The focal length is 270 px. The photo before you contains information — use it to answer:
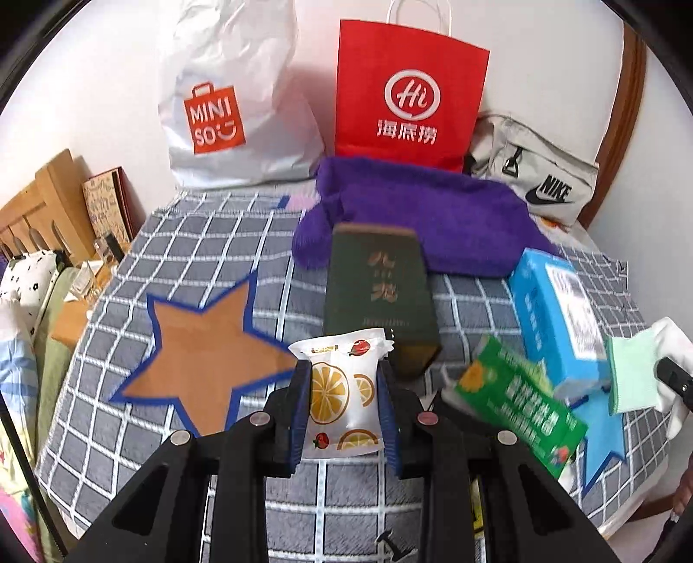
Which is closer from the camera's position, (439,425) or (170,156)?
(439,425)

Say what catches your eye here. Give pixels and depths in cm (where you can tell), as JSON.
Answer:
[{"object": "white snack packet", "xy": [342, 390], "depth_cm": 11.8}, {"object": "green packet", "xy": [524, 390], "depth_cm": 15.5}, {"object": "purple fluffy cloth", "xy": [416, 225]}, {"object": "wooden headboard", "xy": [39, 204]}, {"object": "dark green box", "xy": [381, 290], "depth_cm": 18.3}, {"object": "brown star mat", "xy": [208, 347], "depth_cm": 20.9}]

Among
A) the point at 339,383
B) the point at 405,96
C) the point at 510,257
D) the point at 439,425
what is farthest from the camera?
the point at 405,96

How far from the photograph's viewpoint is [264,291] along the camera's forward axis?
24.6 cm

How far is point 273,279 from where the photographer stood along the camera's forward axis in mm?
255

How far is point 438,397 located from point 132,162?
2.506 feet

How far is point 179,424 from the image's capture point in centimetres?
16.6

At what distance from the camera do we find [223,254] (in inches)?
11.05

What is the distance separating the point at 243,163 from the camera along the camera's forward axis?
1.056 feet

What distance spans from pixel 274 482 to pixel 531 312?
0.28 m

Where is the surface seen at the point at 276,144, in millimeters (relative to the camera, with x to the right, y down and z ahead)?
(-91, -216, 313)

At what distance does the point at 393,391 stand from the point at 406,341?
0.07 m

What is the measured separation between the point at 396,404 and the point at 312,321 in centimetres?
15.4

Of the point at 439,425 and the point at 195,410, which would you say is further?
the point at 195,410

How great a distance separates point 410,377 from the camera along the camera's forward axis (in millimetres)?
206

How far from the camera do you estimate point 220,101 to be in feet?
0.76

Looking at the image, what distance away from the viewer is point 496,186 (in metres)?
0.38

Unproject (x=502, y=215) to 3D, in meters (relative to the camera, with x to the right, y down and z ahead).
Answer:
(0.266, -0.142, 0.369)
